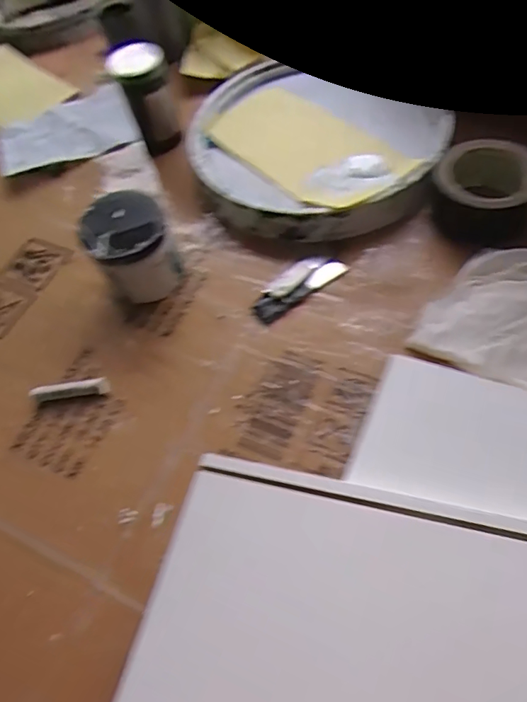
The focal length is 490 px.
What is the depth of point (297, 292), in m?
0.472
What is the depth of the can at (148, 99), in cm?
57.8
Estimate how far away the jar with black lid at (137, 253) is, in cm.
48.1
